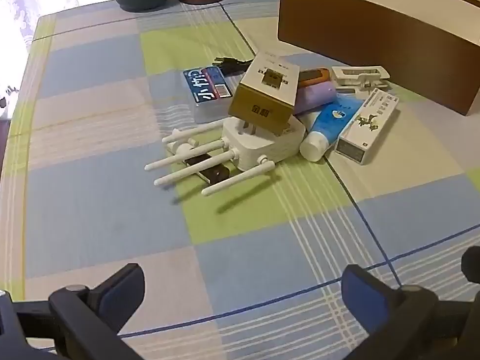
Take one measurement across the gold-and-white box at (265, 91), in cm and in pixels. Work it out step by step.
Physical size ≈ 5.6 cm
Opposite edges: (241, 81), (294, 103)
Apparent size = sqrt((294 - 241)^2 + (103 - 81)^2) = 57 px
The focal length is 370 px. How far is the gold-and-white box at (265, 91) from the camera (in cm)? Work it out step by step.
Distance from the camera = focal length * physical size / apparent size = 370 * 5.6 / 57 = 36.4 cm
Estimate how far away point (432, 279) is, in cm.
31.9
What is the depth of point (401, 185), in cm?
39.5
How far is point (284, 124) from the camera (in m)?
0.356
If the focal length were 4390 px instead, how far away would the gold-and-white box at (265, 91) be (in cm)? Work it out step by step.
Distance from the camera = focal length * physical size / apparent size = 4390 * 5.6 / 57 = 431.3 cm
